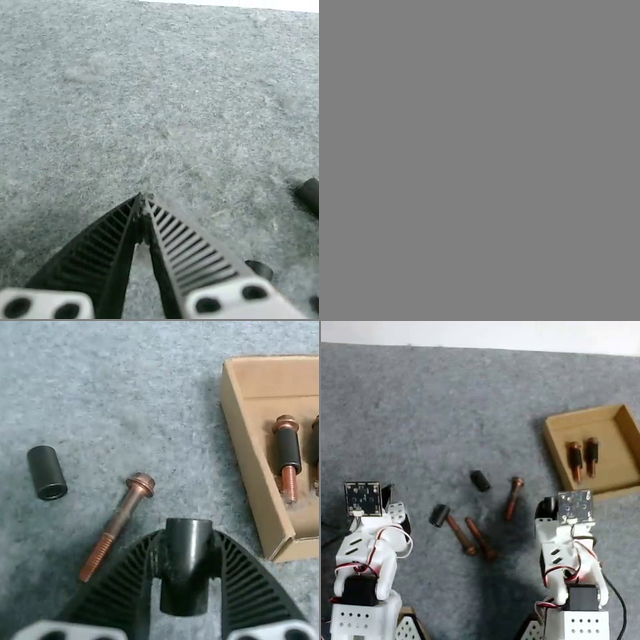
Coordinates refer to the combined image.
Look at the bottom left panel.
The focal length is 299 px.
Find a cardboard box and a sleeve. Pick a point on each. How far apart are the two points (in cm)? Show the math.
Cardboard box: pixel (249, 453), depth ≈ 19.4 cm
Sleeve: pixel (46, 473), depth ≈ 18.8 cm
Offset in the image plane ≈ 12.9 cm
Depth offset = 19.4 − 18.8 = 0.6 cm
Straight-line distance = √(offset in the image plane² + depth offset²) = √(12.9² + 0.6²) = 12.9 cm
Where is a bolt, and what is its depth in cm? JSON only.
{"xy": [116, 527], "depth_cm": 18.0}
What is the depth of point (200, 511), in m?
0.20
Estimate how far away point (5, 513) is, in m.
0.18
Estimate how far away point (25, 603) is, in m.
0.16
